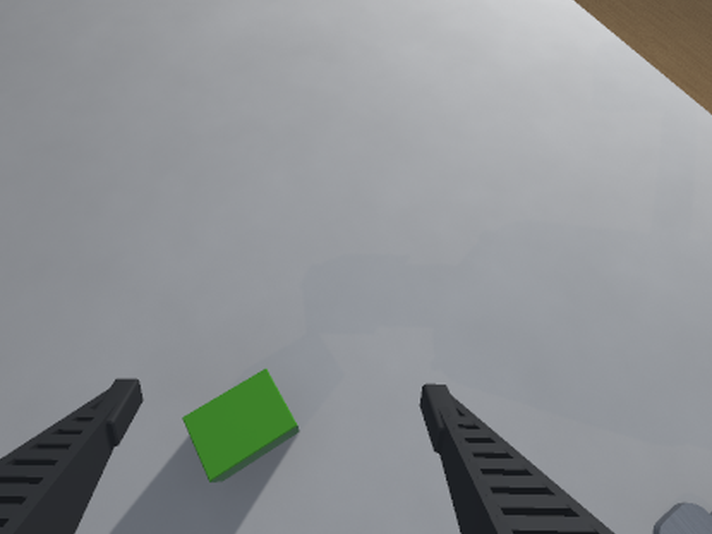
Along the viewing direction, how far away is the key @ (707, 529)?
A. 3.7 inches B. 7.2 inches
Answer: B
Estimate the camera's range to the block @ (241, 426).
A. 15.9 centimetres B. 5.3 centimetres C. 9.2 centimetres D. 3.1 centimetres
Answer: A
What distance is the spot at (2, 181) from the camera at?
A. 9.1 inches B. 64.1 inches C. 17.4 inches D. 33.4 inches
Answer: A
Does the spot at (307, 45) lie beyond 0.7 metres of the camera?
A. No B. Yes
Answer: A
